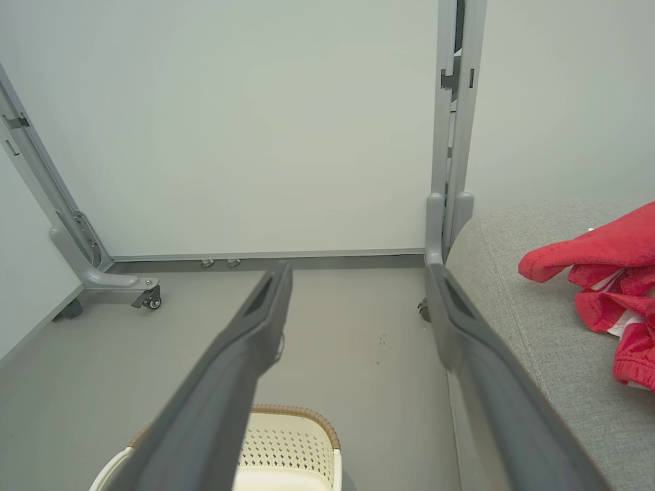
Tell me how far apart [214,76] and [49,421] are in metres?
0.791

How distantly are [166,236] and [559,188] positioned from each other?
1013 millimetres

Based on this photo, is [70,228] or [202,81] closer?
[202,81]

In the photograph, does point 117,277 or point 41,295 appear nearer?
point 41,295

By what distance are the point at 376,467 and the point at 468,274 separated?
0.349 metres

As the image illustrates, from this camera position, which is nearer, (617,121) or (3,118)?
(617,121)

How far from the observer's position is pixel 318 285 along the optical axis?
0.919 metres

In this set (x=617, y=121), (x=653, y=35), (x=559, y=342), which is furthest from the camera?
(x=617, y=121)

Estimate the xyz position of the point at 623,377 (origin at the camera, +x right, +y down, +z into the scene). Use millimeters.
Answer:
(208, 93, 220)

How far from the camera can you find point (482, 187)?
0.758 m

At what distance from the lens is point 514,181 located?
73.7cm

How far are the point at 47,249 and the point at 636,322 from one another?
1104 mm

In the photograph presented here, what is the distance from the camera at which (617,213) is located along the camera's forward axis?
40.5cm

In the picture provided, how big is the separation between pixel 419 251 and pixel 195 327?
1.987ft

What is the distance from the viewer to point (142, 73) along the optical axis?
725mm

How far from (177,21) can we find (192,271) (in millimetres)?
666

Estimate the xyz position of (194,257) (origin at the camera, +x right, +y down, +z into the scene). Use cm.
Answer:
(-38.4, 3.5, 99.8)

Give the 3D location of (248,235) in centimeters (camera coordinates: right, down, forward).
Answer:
(-21.3, -2.7, 92.9)

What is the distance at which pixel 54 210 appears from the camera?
85.6 cm

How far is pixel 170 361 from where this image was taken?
2.553 feet

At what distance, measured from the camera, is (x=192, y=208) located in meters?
0.904

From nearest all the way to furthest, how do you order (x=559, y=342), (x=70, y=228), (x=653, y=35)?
(x=559, y=342) → (x=653, y=35) → (x=70, y=228)

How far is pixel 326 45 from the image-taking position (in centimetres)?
64.8
